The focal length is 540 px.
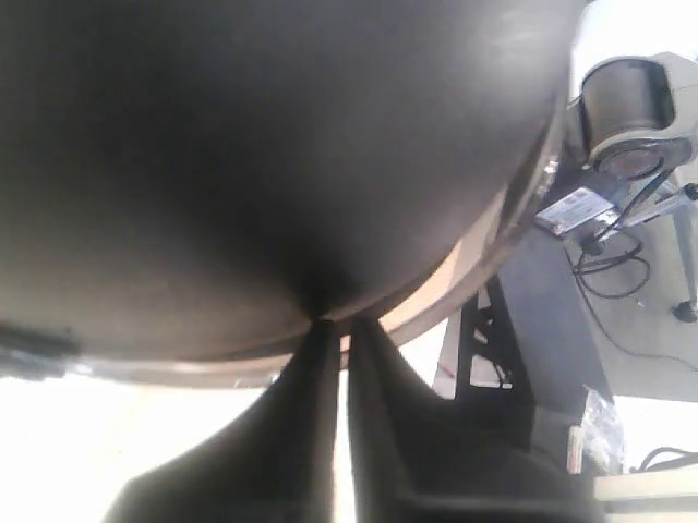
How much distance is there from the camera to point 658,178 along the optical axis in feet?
1.471

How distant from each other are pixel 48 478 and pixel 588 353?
0.462 meters

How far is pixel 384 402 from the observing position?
7.9cm

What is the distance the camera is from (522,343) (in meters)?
0.505

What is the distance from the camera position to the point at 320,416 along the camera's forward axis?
3.05 inches

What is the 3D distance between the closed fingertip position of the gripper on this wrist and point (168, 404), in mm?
290

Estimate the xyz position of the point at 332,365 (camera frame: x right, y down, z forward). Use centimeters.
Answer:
(-0.3, 2.2, 9.4)

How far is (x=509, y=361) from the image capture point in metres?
0.516

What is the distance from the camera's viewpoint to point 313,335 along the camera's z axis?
103mm

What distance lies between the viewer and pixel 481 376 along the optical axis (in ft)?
1.755

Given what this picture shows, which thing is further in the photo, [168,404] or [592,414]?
[592,414]

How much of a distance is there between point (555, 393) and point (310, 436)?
0.489 meters

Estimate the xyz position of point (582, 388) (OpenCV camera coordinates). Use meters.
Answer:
(0.223, 0.143, 0.512)

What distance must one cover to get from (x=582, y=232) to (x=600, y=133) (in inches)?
5.46

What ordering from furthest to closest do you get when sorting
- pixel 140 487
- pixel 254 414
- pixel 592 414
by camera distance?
pixel 592 414, pixel 254 414, pixel 140 487

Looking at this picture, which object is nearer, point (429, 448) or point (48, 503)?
point (429, 448)

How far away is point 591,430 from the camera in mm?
500

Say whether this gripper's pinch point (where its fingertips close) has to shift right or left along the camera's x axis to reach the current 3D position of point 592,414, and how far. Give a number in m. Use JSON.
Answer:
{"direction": "right", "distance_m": 0.228}

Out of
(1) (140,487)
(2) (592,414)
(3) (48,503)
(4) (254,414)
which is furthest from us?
(2) (592,414)

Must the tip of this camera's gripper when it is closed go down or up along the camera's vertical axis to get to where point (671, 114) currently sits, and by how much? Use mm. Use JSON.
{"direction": "up", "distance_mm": 126}

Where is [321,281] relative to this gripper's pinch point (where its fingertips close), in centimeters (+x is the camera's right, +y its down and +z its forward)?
(-0.8, -2.2, 0.5)

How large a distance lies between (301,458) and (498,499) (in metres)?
0.023

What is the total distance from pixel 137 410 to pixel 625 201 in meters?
0.439

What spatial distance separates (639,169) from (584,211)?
0.082 m

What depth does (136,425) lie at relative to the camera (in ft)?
1.169

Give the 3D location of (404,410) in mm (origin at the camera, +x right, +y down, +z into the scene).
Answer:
(8, 25, 77)

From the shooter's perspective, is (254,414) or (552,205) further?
(552,205)
